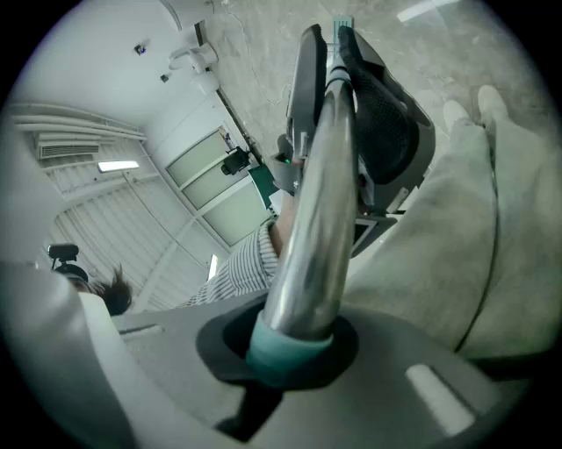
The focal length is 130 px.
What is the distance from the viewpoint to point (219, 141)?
10.967 ft

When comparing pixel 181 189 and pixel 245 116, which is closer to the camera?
pixel 245 116

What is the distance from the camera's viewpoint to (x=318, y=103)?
0.074 m

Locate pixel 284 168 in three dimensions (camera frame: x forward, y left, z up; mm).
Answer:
(110, -2, 47)

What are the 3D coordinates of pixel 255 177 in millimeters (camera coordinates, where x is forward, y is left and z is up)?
(3465, 736, 1246)

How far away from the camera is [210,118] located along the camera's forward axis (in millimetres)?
2916

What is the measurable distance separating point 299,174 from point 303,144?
2.6 cm

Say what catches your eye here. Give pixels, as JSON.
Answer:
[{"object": "shiny steel tube", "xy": [316, 218]}]

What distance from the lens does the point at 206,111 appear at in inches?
109.48

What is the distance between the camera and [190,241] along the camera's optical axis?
3130 millimetres

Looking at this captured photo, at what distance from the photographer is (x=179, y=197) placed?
11.582 feet

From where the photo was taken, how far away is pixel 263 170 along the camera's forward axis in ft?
11.311

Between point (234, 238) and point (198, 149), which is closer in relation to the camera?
point (198, 149)

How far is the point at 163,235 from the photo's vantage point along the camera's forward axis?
235.6cm

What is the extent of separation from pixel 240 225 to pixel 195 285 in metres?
2.455

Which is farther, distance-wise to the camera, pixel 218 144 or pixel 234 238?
pixel 234 238

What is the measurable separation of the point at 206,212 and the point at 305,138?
463.5 centimetres

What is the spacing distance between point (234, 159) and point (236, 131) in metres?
0.840
